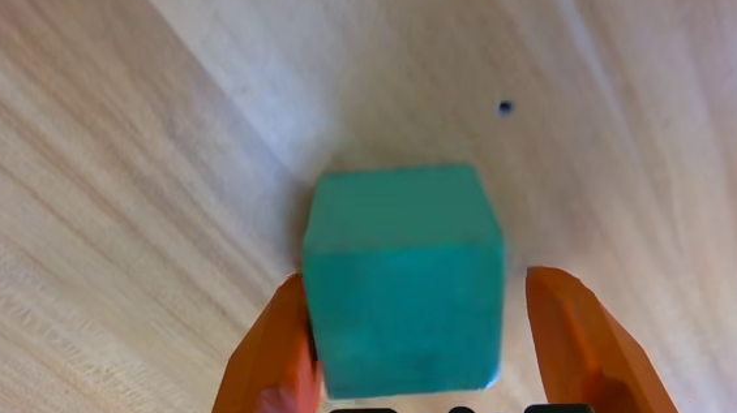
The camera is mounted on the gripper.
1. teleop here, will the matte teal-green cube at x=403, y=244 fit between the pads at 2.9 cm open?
No.
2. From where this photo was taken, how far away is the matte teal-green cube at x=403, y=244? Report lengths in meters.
0.100 m.
